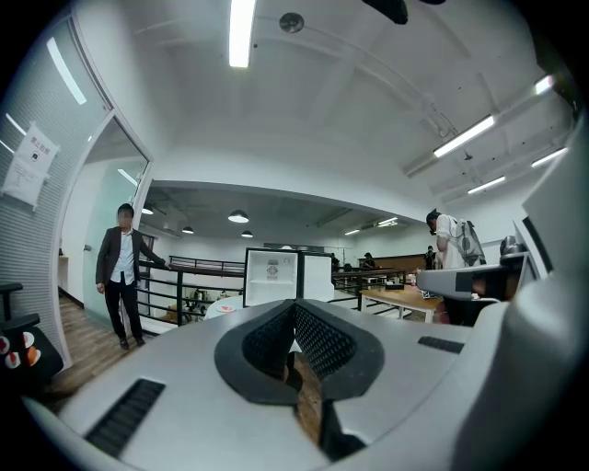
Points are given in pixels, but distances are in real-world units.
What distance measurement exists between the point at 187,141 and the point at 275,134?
4.747 feet

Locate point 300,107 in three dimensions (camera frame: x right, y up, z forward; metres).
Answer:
(0.159, 2.210, 1.991)

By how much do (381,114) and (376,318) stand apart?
3254 mm

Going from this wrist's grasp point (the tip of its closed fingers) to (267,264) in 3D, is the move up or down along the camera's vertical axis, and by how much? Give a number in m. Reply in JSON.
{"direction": "down", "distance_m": 0.229}

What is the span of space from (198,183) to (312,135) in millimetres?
2102

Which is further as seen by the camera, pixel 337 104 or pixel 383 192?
pixel 383 192

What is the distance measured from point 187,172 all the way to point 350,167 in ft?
8.741

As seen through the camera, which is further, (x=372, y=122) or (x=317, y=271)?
(x=372, y=122)

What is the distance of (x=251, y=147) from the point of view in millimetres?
1923

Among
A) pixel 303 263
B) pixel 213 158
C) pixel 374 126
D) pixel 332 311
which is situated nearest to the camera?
pixel 332 311

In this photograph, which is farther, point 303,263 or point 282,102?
point 282,102

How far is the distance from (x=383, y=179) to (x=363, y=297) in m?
2.420

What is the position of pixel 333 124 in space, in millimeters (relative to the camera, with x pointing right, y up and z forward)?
(822, 2095, 2280)

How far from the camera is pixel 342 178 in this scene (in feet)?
7.363

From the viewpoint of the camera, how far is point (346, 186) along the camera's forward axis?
7.284 feet

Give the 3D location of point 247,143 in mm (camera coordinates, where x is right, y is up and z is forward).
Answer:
(-693, 1387, 1919)

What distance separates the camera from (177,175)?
153.2cm

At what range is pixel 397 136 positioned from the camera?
2.188 metres

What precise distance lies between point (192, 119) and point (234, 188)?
1.650 meters

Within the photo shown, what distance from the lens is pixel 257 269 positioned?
1151mm

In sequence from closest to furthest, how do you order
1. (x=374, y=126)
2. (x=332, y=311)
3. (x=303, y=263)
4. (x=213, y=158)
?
(x=332, y=311), (x=303, y=263), (x=213, y=158), (x=374, y=126)

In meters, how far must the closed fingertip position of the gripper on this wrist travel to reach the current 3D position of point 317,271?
0.980

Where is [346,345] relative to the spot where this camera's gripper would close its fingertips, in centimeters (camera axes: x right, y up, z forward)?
(2.0, -0.4, -5.3)

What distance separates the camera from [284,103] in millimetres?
1927

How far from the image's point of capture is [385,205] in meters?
2.408

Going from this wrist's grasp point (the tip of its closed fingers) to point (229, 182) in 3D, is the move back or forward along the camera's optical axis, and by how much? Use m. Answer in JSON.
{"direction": "forward", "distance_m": 1.602}

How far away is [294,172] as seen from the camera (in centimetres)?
200.2
